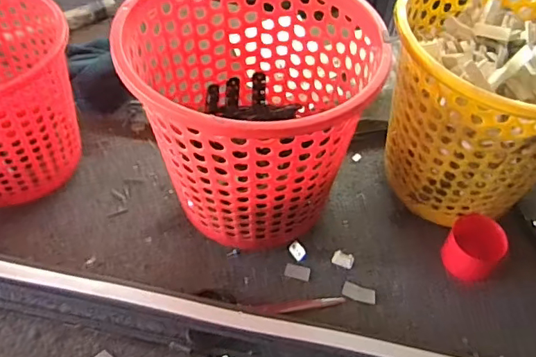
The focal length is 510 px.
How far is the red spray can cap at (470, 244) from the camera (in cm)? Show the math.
Edges: (474, 214), (474, 283)
Physical size ≈ 8.2 cm
Size in pixels = 283 - 214 = 69 px
Depth = focal length * physical size / size in pixels = 510 * 8.2 / 69 = 60.6 cm
